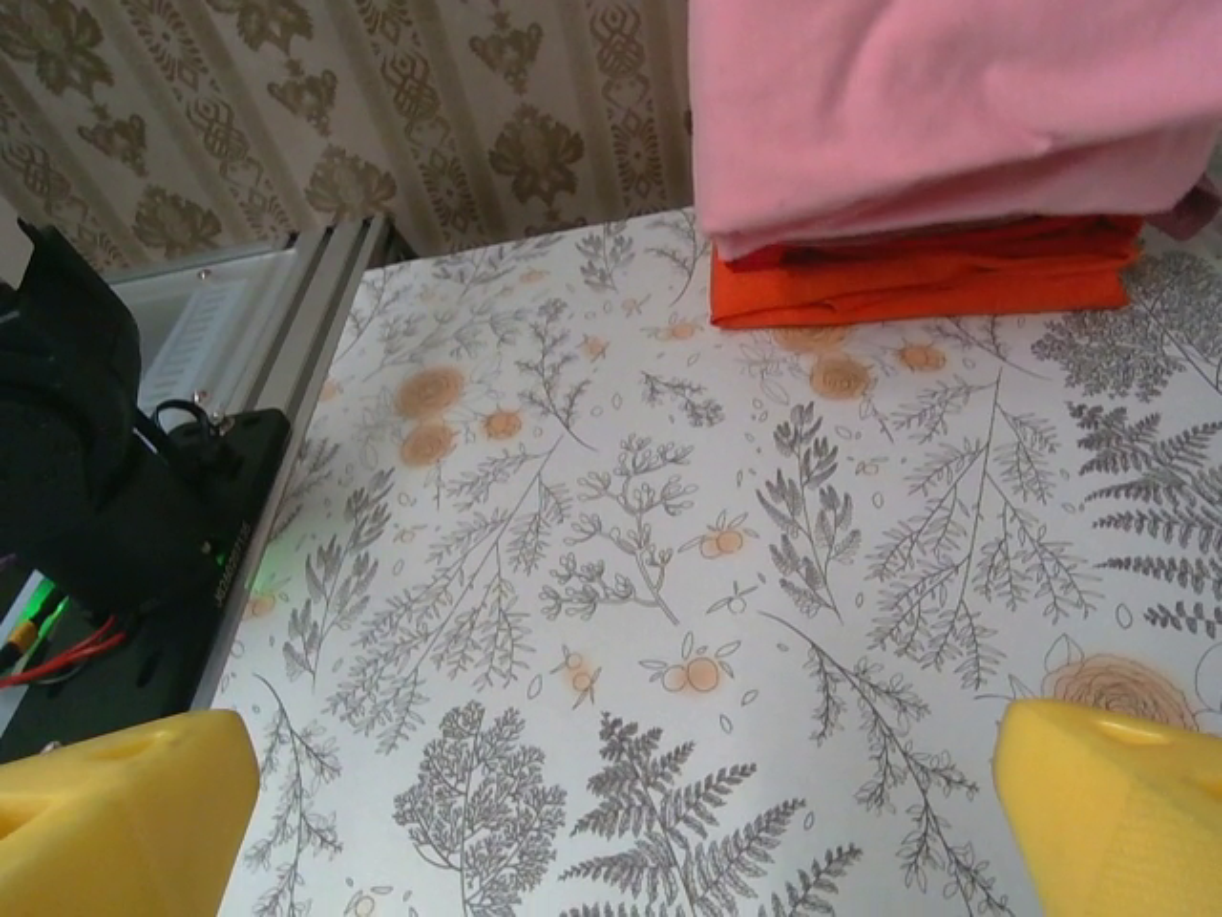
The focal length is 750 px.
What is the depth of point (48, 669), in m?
0.305
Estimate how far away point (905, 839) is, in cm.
21.4
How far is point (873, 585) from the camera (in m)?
0.272
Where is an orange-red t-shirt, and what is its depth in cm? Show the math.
Position in the image: (917, 287)
Opposite edges: (711, 286), (1134, 259)
Apparent span = √((1134 - 711)² + (286 - 259)²) = 424 px
True span ≈ 19.1 cm
Depth = focal length × true span / apparent span = 750 × 19.1 / 424 = 33.8 cm
